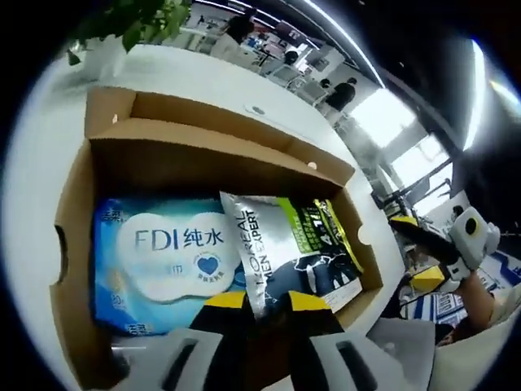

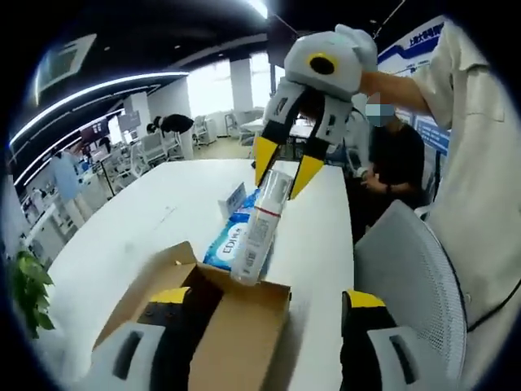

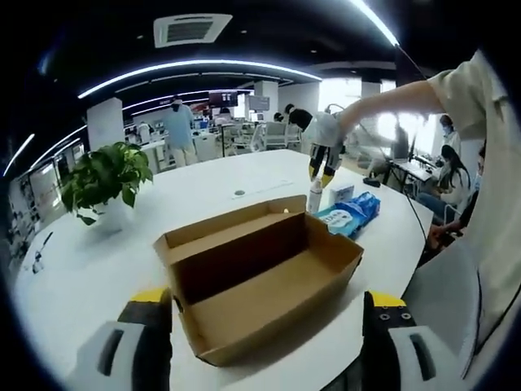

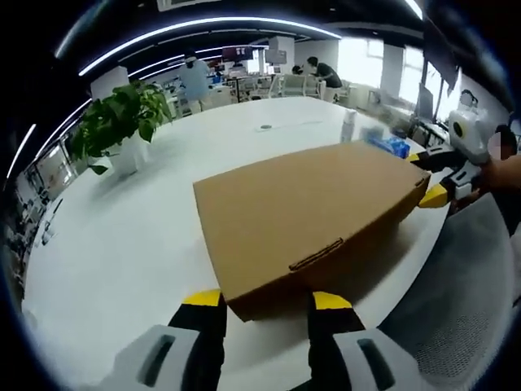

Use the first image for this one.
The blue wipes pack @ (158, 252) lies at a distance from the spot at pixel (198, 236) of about 3.5 centimeters.
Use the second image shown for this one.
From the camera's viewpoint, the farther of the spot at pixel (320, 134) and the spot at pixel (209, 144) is the spot at pixel (209, 144).
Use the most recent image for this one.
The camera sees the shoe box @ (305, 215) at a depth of 12.5 centimeters.
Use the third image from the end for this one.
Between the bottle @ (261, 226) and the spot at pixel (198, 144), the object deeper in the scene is the spot at pixel (198, 144).
